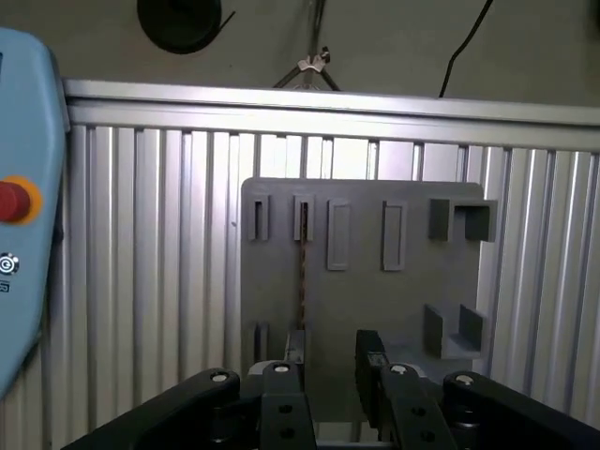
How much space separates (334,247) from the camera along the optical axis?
0.31m

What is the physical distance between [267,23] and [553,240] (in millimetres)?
997

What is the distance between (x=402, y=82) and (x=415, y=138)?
0.87 m

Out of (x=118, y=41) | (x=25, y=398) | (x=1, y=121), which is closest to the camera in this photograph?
(x=1, y=121)

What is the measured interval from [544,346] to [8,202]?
45.5cm

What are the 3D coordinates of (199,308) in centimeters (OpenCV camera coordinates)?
(-8.8, 6.9, 32.2)

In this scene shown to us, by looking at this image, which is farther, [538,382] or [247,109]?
[538,382]

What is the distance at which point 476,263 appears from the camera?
0.32 m

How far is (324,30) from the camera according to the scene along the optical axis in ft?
3.50

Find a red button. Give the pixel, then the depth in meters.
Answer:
(15, 202), 0.260 meters

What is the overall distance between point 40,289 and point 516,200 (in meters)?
0.40

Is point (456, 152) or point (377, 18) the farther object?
point (377, 18)

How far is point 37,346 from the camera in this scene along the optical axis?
31.8 centimetres

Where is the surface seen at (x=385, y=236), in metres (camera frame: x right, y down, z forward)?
(0.071, 0.006, 0.309)

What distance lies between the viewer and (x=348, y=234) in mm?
309

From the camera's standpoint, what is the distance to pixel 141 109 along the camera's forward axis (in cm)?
30.7

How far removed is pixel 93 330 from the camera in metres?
0.32

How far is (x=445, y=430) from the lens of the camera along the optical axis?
8.0cm

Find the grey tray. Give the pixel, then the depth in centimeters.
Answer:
(375, 300), 32.0 centimeters
